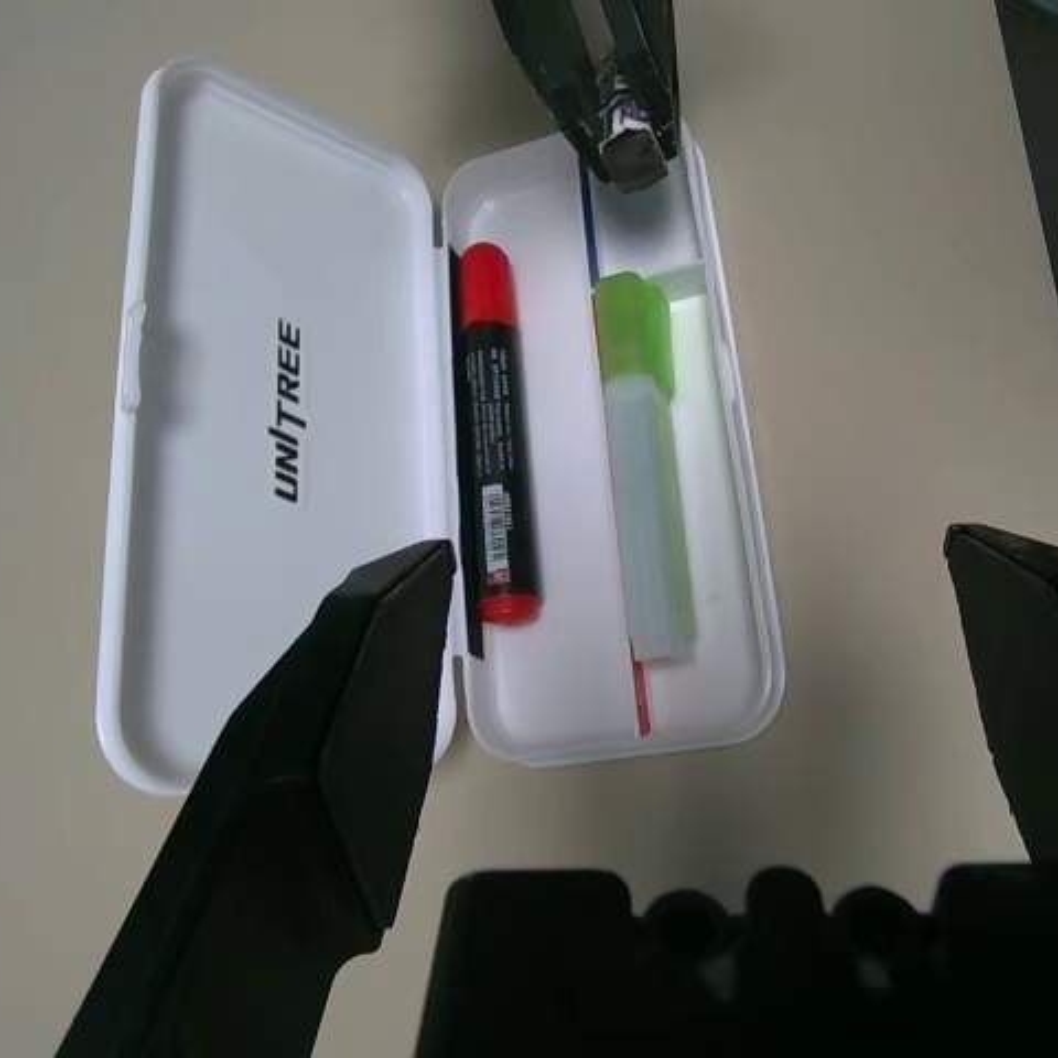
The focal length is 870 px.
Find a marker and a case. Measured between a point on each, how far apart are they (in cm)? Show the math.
Marker: at (510, 589), depth ≈ 24.4 cm
Case: at (285, 441), depth ≈ 23.3 cm
Offset across the image ≈ 7.2 cm
Depth offset = 24.4 - 23.3 = 1.1 cm
Distance = √(offset across the image² + depth offset²) = √(7.2² + 1.1²) = 7.3 cm
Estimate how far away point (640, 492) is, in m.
0.238
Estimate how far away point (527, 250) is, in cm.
28.7
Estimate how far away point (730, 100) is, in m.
0.283
